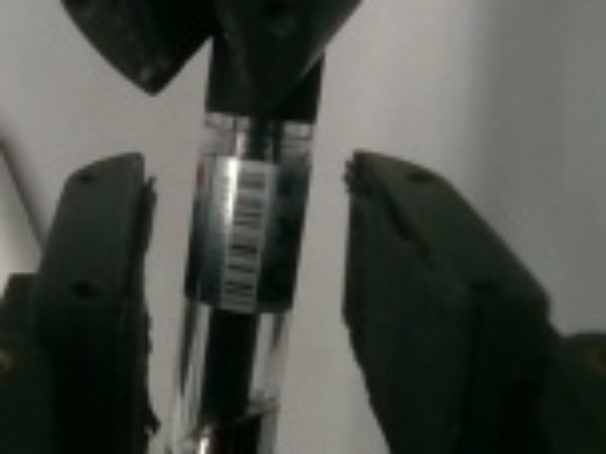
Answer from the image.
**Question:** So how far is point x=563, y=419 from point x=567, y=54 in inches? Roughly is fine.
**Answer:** 4 inches

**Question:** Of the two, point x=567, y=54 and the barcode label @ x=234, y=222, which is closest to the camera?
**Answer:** the barcode label @ x=234, y=222

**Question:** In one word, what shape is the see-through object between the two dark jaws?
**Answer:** Cylindrical

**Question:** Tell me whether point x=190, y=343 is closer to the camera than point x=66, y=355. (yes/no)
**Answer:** no

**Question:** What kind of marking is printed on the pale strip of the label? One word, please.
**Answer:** Barcode

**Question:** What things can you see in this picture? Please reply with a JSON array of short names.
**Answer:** ["clear tube-like object with a black top", "label", "dark gripper jaws", "pale grey background"]

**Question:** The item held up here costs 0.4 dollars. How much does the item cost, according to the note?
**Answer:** 0.4 dollars

